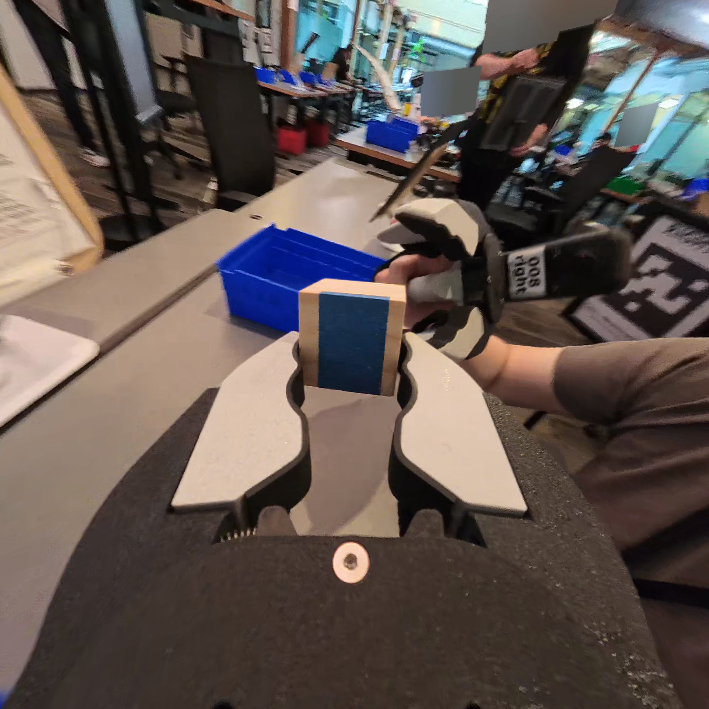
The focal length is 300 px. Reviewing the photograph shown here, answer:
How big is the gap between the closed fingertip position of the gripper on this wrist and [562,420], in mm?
1882

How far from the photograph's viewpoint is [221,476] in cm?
6.7

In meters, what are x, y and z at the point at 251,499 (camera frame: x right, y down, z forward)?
(-0.022, 0.031, 0.063)

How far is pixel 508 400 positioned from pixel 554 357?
0.09m

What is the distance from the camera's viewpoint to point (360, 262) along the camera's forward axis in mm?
630

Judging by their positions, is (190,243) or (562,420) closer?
(190,243)

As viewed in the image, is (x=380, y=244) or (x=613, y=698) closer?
(x=613, y=698)

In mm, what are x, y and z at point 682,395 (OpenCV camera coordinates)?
(335, 42, 305)

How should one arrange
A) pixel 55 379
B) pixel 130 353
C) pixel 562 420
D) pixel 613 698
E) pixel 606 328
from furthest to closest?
pixel 562 420
pixel 606 328
pixel 130 353
pixel 55 379
pixel 613 698

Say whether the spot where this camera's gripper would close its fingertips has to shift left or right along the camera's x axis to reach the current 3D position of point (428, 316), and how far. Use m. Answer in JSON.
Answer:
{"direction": "right", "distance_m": 0.063}

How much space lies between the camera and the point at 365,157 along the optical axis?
71.78 inches

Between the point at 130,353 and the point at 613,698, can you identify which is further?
the point at 130,353

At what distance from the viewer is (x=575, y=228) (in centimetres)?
317.1

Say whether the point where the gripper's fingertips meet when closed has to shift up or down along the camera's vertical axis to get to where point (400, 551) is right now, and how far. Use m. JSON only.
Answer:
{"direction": "down", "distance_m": 0.042}

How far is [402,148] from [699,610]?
2.18 metres

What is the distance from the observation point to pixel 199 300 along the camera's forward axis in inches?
21.56

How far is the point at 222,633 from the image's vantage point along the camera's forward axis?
4.2 cm

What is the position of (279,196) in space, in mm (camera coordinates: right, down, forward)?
(-280, -588, 1109)

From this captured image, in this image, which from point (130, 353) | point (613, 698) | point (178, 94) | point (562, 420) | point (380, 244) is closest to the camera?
point (613, 698)

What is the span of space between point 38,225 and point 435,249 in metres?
0.40

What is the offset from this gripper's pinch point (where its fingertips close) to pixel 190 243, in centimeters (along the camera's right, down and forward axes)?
(-37.3, -24.4, 53.5)

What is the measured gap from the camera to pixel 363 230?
1.06 meters

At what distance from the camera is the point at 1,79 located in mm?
281

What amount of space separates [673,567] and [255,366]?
393 millimetres

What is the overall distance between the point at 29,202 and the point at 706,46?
7518 millimetres

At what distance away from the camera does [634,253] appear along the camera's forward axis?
662 mm

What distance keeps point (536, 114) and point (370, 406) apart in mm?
1853
